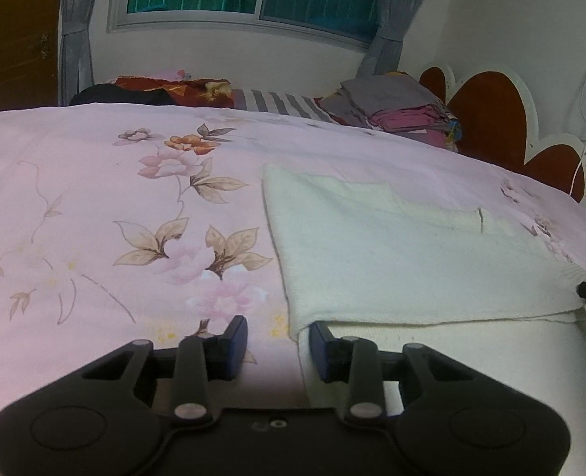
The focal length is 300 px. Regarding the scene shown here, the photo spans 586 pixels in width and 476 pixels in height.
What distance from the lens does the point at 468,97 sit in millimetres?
1281

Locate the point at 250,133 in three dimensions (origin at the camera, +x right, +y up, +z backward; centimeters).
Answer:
(-4.8, 12.1, -32.7)

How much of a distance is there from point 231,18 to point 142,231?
5.616 ft

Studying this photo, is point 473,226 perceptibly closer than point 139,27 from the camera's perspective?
Yes

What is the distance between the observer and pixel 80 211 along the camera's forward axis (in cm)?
17.5

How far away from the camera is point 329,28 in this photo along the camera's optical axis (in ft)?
4.856

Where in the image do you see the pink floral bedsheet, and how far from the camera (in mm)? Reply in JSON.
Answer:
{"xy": [86, 224], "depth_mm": 168}

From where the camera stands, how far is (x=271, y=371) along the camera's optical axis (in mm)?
128

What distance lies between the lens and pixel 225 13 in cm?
129.2

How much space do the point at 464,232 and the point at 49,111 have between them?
58.2 centimetres

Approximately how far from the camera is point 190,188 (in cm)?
22.3

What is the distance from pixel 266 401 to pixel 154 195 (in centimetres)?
16.7

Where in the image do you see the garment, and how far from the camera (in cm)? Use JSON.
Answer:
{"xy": [406, 265], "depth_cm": 20.7}

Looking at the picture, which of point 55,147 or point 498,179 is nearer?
point 55,147

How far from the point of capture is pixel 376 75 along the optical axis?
1481mm

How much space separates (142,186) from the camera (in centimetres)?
21.1

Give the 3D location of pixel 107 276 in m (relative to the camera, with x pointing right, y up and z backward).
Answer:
(-0.105, -0.020, -0.143)

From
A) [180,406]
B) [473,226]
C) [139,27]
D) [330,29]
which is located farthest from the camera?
[330,29]

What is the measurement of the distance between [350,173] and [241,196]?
133 mm
